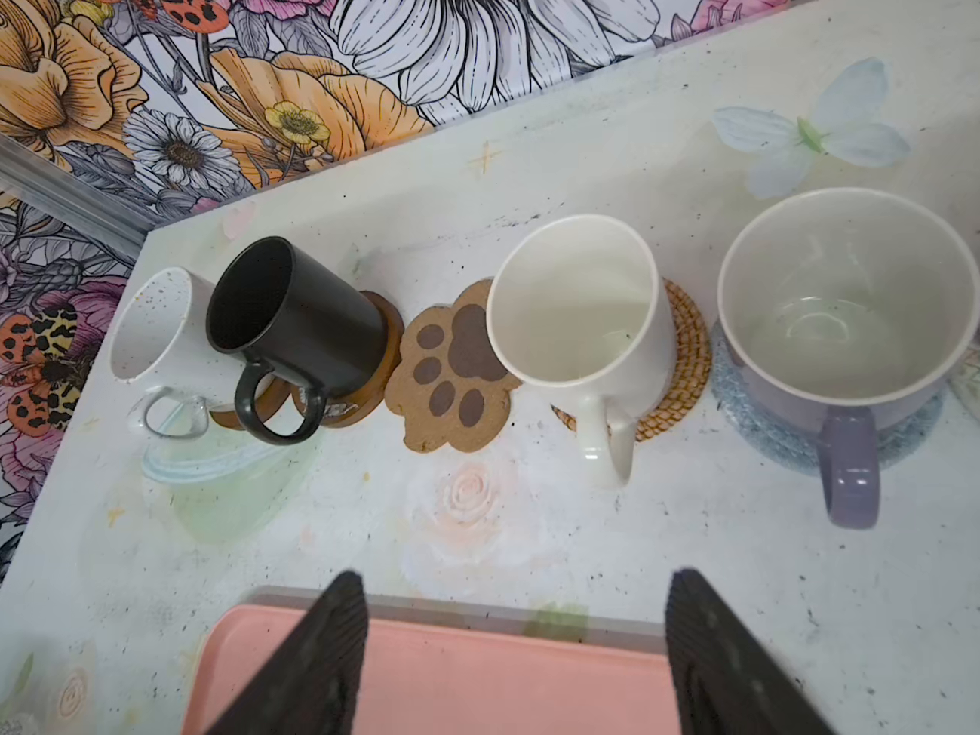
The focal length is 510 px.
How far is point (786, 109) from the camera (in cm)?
34.4
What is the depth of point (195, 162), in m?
0.61
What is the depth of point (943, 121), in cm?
29.6
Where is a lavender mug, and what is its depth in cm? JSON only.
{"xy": [824, 336], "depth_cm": 26.8}
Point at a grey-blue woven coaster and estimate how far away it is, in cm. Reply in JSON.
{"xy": [763, 431], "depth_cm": 26.6}
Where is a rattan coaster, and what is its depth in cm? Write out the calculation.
Position in the image: (692, 340)
Edge pixels: (668, 429), (692, 300)
Size in pixels = √((692 - 668)² + (429 - 300)²) = 131 px
True size ≈ 7.5 cm
Depth = focal length × true size / size in pixels = 510 × 7.5 / 131 = 29.2 cm
